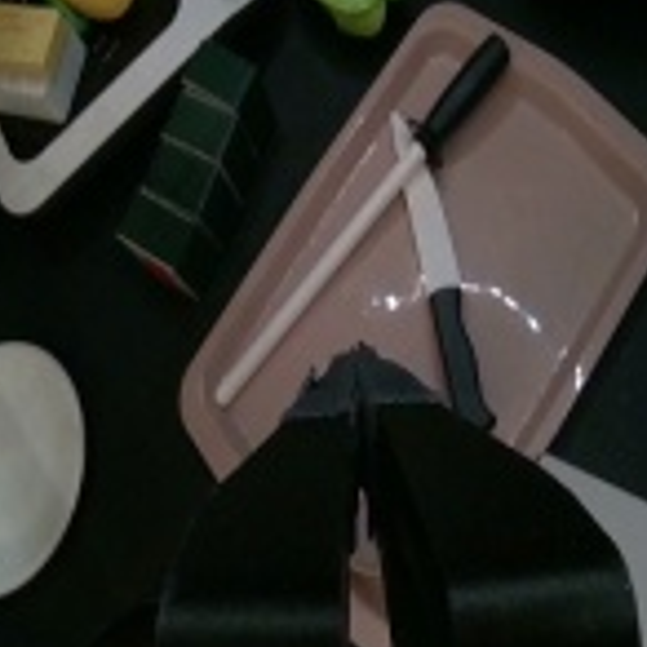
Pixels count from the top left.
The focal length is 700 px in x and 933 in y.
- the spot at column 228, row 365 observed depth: 36cm
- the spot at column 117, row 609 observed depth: 34cm
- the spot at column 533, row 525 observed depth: 8cm
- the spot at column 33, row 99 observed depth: 37cm
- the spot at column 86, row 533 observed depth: 35cm
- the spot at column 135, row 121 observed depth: 38cm
